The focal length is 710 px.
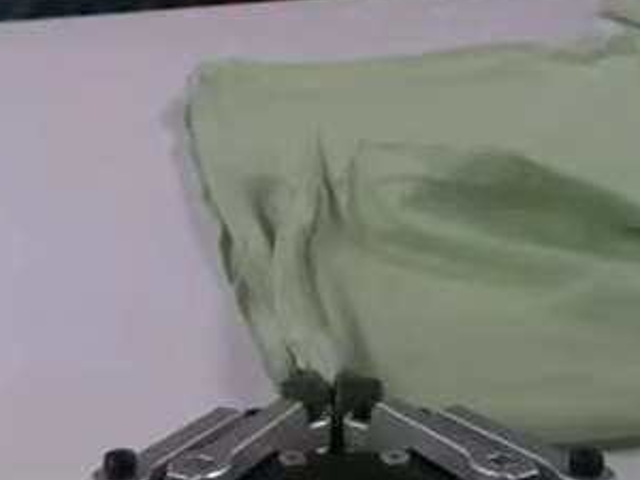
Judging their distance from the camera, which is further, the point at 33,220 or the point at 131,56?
the point at 131,56

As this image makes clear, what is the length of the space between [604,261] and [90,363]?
0.204 metres

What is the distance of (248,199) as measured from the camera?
319 mm

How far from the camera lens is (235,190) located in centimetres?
32.5

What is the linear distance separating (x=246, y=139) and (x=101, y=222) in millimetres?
90

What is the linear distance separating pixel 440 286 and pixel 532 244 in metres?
0.048

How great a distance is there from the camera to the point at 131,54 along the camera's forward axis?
481 millimetres

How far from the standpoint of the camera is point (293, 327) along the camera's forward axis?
0.260m

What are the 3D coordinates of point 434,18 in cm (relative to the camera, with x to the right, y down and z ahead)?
(8.6, -16.9, 53.6)

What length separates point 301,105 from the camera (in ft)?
1.302

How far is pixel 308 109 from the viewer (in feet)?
1.295

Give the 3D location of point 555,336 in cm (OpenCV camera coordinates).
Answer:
(8.9, 3.6, 27.2)

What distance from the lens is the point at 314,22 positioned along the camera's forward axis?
0.529 metres

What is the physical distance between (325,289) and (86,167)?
16.3 cm

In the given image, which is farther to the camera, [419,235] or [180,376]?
[419,235]

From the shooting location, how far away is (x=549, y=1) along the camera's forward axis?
1.858ft

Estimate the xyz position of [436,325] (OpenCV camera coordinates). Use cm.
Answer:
(4.4, 3.2, 27.1)

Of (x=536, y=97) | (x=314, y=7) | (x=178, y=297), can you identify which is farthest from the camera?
(x=314, y=7)

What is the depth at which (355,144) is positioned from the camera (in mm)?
360

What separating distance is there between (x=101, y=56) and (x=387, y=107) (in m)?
0.214

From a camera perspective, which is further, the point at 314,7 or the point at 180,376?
the point at 314,7

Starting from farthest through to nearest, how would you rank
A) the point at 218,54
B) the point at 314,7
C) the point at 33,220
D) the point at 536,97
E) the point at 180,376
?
the point at 314,7
the point at 218,54
the point at 536,97
the point at 33,220
the point at 180,376

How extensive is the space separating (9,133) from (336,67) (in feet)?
0.651
